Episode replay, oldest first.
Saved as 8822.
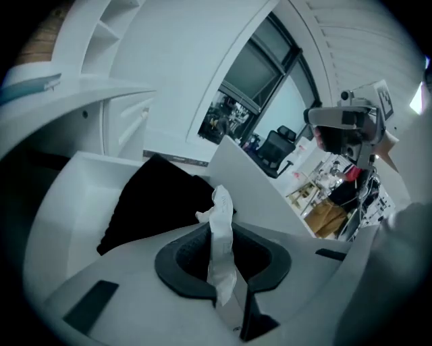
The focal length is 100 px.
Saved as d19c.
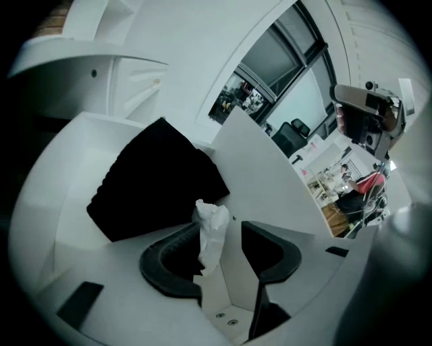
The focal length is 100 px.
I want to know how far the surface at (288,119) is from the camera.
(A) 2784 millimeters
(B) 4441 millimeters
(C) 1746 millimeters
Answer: C
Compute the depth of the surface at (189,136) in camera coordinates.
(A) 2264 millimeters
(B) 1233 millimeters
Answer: B
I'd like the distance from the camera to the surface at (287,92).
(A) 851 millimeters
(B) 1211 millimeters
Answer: B
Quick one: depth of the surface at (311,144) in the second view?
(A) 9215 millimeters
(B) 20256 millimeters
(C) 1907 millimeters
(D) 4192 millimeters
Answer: C
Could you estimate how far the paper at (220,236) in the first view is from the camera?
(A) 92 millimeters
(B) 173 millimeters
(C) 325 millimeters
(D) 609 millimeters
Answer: A
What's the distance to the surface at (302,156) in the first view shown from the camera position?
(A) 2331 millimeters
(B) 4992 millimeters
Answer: A
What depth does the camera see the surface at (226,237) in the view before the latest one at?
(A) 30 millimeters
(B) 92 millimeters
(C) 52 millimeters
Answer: B
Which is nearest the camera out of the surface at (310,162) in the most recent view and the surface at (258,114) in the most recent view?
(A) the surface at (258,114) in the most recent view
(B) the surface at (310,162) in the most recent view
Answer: A
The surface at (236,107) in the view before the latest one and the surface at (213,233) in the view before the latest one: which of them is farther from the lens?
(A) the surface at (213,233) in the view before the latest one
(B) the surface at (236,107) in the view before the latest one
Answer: B
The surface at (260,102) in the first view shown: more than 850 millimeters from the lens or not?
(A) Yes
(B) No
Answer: A
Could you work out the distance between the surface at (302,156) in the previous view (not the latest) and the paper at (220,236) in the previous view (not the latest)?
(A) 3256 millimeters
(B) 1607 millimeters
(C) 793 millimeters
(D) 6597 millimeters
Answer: A
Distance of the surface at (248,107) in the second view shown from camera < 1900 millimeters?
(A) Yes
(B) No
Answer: A
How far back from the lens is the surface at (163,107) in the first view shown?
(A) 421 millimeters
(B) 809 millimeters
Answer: B
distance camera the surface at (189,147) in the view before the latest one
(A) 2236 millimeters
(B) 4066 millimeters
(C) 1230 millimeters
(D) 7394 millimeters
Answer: C
